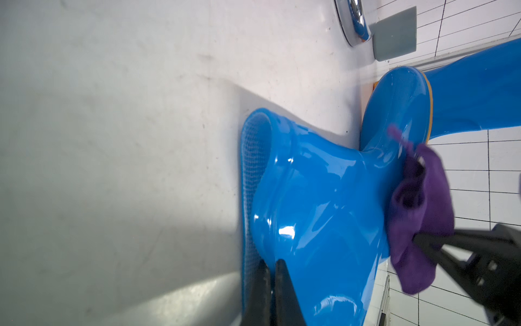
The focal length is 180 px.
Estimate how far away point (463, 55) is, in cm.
54.8
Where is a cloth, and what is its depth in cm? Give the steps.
Position in the image: (420, 206)
Endpoints: (409, 293), (431, 149)
Size in pixels = √((431 − 409)² + (293 − 149)²) = 146 px
Physical size ≈ 16.8 cm
Distance from the camera = focal length × physical size / size in pixels = 180 × 16.8 / 146 = 20.7 cm
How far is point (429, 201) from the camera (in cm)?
20.5
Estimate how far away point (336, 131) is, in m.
0.203
